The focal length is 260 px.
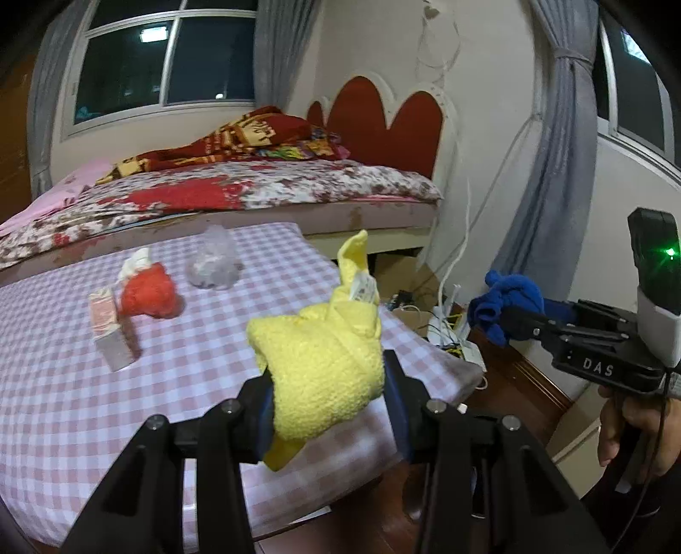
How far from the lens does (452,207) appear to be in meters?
0.989

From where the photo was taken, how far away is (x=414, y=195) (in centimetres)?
90.7

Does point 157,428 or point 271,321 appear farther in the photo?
point 271,321

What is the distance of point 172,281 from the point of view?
0.288 metres

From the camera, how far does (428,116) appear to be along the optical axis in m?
0.894

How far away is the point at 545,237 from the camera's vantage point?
0.546 meters

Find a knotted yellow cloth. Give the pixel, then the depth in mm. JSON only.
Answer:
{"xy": [319, 362], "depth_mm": 98}

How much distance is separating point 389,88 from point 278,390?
151.1 cm

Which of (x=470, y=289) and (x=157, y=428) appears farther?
(x=470, y=289)

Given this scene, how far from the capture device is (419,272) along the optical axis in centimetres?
110.8

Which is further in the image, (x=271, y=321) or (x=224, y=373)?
(x=224, y=373)

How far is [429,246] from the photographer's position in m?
1.125

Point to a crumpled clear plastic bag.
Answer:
(213,264)

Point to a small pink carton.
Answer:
[109, 330]

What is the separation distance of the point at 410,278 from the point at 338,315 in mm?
1071

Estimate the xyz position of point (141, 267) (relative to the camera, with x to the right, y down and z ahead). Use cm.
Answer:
(-27.0, -3.2, 29.5)

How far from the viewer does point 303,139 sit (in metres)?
1.300

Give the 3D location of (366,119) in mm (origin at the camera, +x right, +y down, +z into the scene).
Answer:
(187, -950, 1217)

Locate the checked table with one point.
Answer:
(64, 409)

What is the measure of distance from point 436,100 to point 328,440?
1.216 metres

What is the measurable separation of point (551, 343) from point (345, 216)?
2.387 feet
